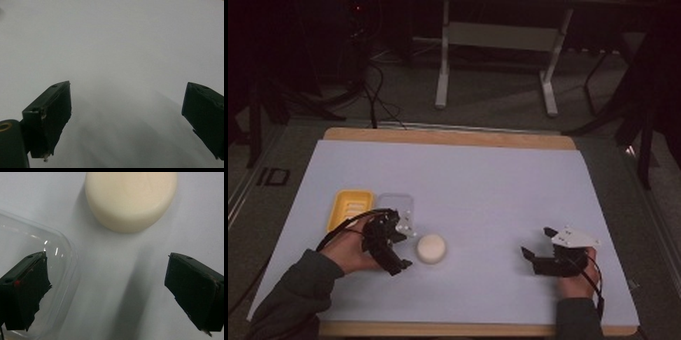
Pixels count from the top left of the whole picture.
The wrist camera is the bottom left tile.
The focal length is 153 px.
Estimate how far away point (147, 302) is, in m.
0.13
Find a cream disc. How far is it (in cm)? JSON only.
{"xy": [130, 196], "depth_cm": 9.9}
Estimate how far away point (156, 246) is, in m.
0.13
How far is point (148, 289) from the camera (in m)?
0.13
